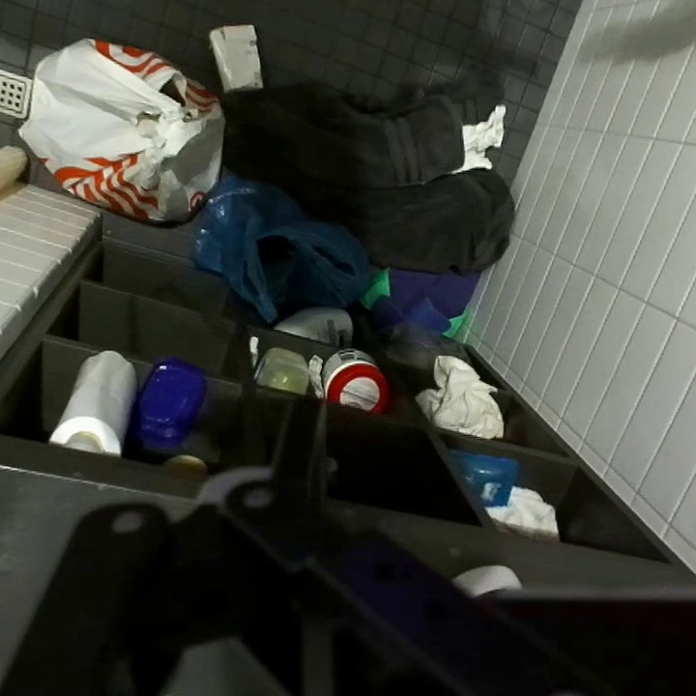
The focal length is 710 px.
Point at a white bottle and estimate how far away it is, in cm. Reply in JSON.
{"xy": [93, 423], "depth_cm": 67.7}
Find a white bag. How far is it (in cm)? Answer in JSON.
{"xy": [123, 141], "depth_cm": 121.2}
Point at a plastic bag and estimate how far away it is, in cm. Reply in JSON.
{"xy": [291, 262], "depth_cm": 130.0}
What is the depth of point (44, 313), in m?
0.890
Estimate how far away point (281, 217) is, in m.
1.302
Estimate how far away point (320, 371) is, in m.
1.164
